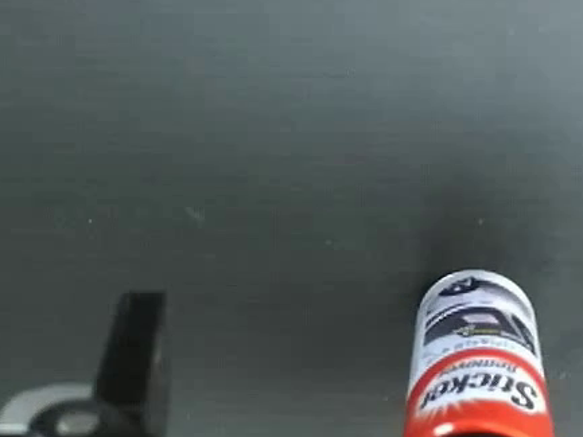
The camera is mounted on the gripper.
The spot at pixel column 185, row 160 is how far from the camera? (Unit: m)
0.451 metres.

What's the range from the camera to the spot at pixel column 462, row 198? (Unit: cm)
43.7 centimetres.

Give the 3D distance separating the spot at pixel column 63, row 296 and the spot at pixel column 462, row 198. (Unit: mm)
199 millimetres.

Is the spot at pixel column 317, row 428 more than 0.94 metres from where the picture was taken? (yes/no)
No.

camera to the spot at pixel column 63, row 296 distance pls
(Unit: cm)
48.5 centimetres.

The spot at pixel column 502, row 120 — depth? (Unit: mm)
423 millimetres.

